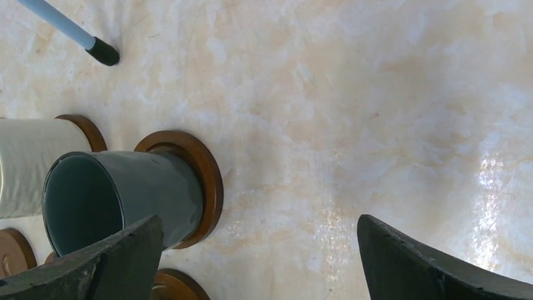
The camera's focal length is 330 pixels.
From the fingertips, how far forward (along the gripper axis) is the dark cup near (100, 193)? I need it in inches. 3.3 in
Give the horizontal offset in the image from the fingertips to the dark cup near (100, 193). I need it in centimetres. Left: 13.6 cm
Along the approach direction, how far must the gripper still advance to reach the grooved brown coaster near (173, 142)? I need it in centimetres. 13.0 cm
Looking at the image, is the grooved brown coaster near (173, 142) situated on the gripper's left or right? Left
